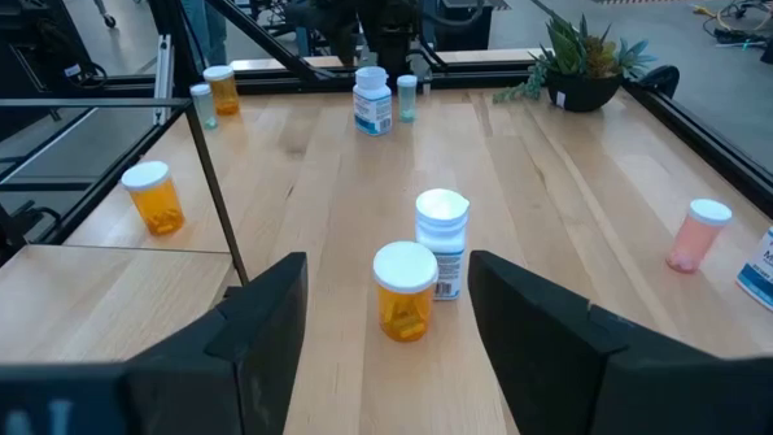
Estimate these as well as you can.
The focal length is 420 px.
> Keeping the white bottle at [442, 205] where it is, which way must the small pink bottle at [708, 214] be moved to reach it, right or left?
left
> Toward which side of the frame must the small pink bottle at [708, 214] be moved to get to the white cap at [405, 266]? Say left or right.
left
